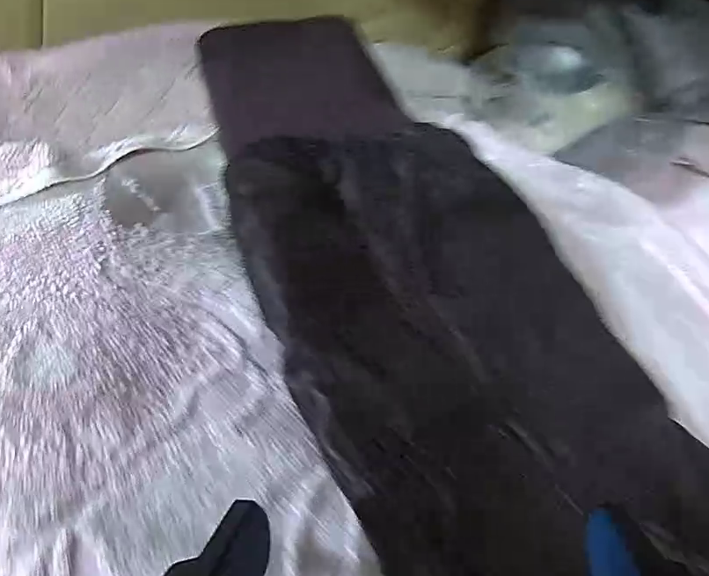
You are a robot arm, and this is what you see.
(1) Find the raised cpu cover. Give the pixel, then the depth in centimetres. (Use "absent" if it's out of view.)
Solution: absent
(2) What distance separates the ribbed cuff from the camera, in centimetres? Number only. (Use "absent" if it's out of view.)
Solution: 22.2
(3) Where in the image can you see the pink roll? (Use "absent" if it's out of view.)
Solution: absent
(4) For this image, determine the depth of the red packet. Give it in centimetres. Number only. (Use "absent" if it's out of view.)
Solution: absent
